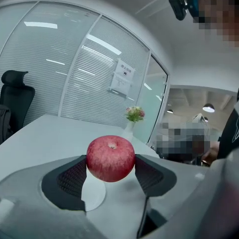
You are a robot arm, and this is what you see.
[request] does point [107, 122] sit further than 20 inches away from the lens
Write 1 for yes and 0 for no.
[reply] 1
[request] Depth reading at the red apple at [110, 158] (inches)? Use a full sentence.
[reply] By my estimate, the red apple at [110, 158] is 3.2 inches from the camera.
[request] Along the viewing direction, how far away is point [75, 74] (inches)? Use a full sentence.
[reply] The range from the camera to point [75, 74] is 28.1 inches.
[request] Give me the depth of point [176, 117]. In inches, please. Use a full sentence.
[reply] The camera is separated from point [176, 117] by 162.5 inches.
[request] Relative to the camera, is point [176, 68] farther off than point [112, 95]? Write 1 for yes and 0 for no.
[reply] 1
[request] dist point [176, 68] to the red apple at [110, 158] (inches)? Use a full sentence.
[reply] As the crow flies, point [176, 68] to the red apple at [110, 158] is 113.3 inches.
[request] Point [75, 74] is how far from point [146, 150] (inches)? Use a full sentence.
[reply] The distance separating point [146, 150] and point [75, 74] is roughly 42.9 inches.
